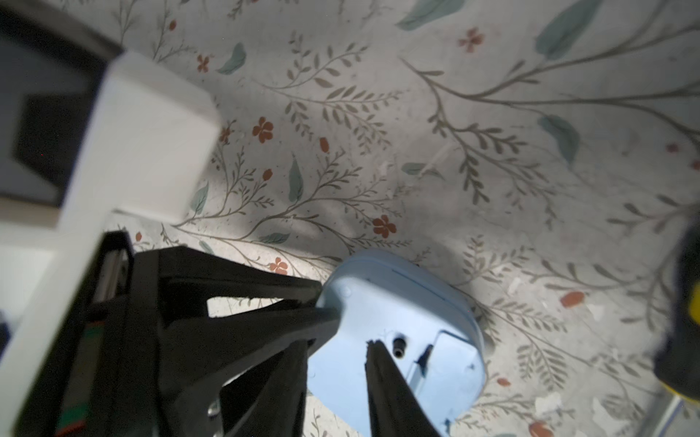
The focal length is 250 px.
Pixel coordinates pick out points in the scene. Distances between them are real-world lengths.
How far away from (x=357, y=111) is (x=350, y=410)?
0.532 ft

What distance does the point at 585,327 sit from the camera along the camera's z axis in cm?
12.8

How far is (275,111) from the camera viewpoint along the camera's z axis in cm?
16.8

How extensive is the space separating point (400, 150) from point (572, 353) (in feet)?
0.455

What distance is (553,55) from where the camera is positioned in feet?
0.372

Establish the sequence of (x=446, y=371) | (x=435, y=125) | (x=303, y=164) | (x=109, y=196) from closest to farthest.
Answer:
(x=109, y=196) → (x=446, y=371) → (x=435, y=125) → (x=303, y=164)

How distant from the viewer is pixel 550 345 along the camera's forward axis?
0.135 meters

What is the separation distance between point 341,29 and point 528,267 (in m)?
0.163

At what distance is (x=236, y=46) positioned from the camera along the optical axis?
6.70 inches

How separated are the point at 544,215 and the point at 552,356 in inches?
2.93

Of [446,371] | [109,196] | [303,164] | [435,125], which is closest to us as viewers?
[109,196]

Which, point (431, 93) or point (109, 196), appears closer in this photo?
point (109, 196)

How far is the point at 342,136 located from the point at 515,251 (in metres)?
0.116

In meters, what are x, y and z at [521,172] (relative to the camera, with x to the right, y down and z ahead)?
(0.094, -0.020, 0.126)

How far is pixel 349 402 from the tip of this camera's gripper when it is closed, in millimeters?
64

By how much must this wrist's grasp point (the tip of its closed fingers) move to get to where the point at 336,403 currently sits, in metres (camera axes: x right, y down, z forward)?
(-0.002, 0.051, 0.046)

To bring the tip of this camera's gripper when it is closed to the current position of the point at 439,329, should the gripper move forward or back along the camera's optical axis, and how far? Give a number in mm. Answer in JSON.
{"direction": "forward", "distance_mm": 18}

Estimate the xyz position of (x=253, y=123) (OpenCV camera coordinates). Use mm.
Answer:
(-62, -61, 176)

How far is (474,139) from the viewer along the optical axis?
0.131 m

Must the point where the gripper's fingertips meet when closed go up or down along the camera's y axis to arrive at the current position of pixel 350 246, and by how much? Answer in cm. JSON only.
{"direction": "up", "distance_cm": 3.0}

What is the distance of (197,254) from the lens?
117 millimetres

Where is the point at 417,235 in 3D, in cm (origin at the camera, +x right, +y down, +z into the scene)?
(4.8, 1.2, 15.0)

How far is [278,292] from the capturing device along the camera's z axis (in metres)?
0.129

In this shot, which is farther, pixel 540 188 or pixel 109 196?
pixel 540 188

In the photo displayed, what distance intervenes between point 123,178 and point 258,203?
142 millimetres

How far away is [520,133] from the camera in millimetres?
123
